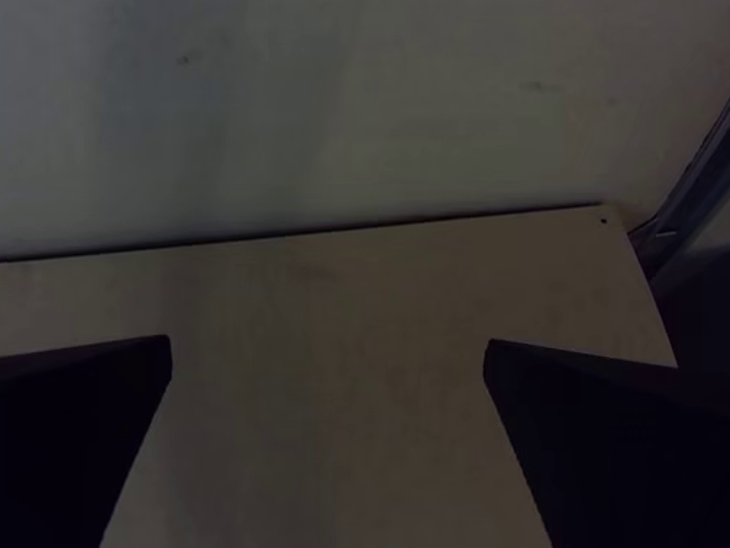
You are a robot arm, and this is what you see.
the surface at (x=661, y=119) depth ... 39.2 cm.
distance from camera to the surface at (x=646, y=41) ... 31.4 cm.
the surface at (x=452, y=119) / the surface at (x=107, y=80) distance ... 25.8 cm.
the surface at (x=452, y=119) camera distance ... 36.9 cm.
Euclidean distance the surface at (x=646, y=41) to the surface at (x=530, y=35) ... 10.8 cm.
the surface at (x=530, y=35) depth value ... 30.6 cm.
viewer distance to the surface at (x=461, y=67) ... 32.7 cm.
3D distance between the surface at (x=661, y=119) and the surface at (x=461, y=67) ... 22.1 cm.
